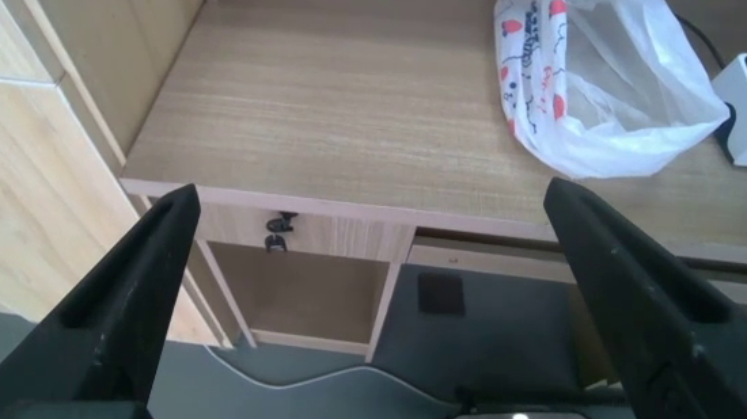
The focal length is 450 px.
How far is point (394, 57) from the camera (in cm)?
57.1
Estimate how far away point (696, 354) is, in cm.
7.5
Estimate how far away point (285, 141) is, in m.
0.488
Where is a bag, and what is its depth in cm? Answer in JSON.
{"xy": [614, 105], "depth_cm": 52.3}
